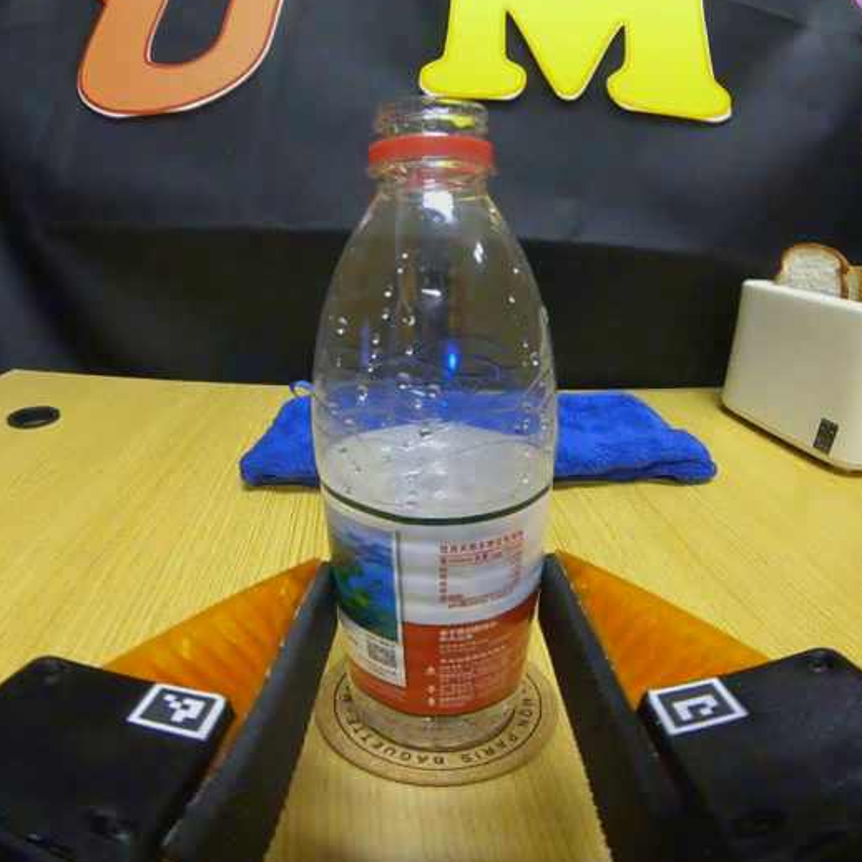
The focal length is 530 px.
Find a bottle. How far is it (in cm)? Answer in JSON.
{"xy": [437, 387], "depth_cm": 10.5}
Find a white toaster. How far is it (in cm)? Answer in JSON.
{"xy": [836, 359], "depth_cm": 34.3}
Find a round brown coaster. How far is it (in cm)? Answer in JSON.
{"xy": [334, 711], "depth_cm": 13.9}
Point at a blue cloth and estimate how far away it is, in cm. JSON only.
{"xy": [622, 445], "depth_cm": 34.6}
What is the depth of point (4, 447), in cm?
30.3
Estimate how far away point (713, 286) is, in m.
0.502
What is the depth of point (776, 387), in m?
0.410
